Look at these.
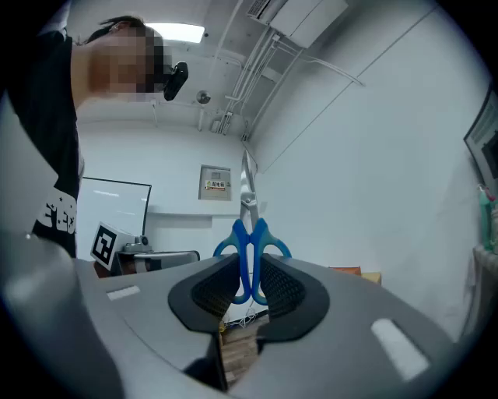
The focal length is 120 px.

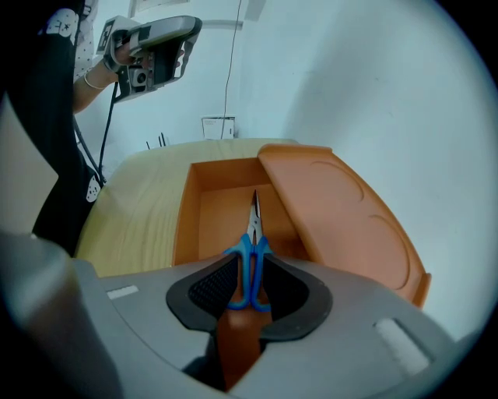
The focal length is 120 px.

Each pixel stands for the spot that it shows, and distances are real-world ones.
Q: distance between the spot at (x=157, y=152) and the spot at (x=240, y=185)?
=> 0.9 ft
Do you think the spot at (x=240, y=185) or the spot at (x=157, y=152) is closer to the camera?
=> The spot at (x=240, y=185)
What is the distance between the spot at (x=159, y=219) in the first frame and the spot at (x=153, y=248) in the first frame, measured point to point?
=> 1.2 ft
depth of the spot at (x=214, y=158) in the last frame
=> 0.9 ft
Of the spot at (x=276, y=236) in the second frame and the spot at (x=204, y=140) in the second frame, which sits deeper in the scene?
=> The spot at (x=204, y=140) in the second frame
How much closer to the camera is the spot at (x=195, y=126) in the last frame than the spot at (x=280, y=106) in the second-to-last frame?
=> 1.8 ft
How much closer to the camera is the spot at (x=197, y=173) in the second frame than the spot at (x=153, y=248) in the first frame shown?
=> 3.1 ft
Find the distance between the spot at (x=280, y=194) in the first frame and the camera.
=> 4.7 ft
